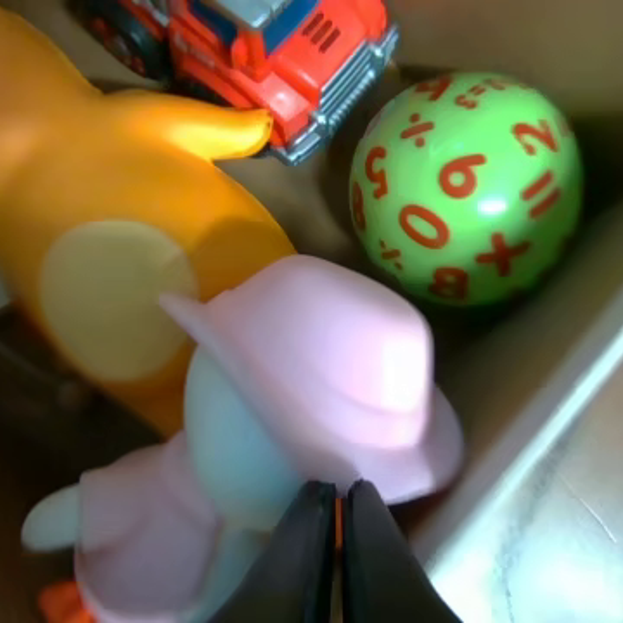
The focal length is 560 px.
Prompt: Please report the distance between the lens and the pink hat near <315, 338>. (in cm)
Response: Approximately 10.4 cm

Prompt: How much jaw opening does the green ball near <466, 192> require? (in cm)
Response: Approximately 6.2 cm

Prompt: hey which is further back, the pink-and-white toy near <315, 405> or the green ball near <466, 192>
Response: The green ball

